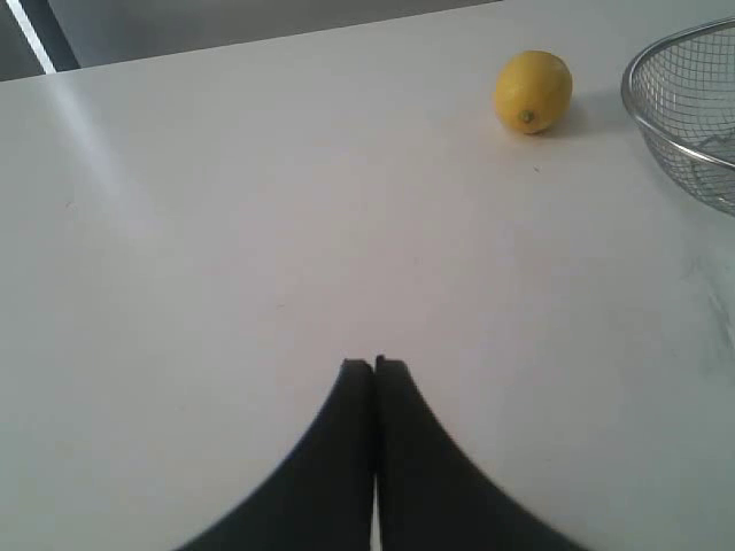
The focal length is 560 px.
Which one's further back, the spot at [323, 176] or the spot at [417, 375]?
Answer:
Measured from the camera, the farther of the spot at [323, 176] and the spot at [417, 375] is the spot at [323, 176].
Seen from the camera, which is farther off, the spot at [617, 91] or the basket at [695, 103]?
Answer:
Of the two, the spot at [617, 91] and the basket at [695, 103], the farther is the spot at [617, 91].
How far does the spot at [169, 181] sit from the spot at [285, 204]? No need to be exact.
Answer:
The straight-line distance between the spot at [285, 204] and the spot at [169, 181] is 0.11 m.
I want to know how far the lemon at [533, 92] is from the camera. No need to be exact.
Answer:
The lemon at [533, 92] appears at a camera distance of 0.40 m.
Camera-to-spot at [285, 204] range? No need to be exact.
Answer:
The spot at [285, 204] has a depth from the camera of 0.41 m.
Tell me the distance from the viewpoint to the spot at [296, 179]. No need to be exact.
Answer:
From the lens, the spot at [296, 179] is about 0.43 m away.
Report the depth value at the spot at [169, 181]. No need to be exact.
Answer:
The camera's distance to the spot at [169, 181] comes out to 0.45 m.
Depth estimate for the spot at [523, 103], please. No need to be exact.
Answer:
The distance between the lens and the spot at [523, 103] is 0.41 m.
